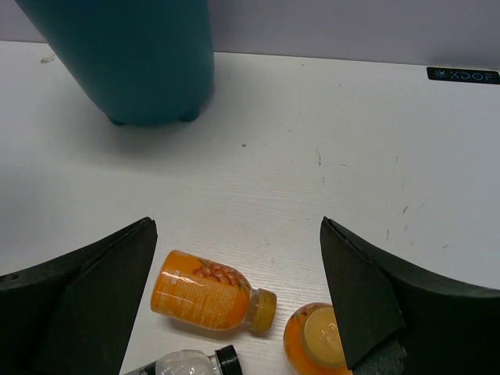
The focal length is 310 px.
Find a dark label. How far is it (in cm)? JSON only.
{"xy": [469, 76], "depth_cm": 49.5}
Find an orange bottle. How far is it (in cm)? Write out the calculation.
Location: (201, 292)
Edge pixels: (157, 278), (273, 315)
Span in pixels = √((273 − 157)² + (315 − 278)²) = 122 px
Physical span ≈ 11.6 cm
Distance from the camera = focal length × physical span / span in pixels = 310 × 11.6 / 122 = 29.5 cm
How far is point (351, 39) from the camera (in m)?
0.511
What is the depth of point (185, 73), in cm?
41.3
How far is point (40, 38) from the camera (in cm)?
63.4
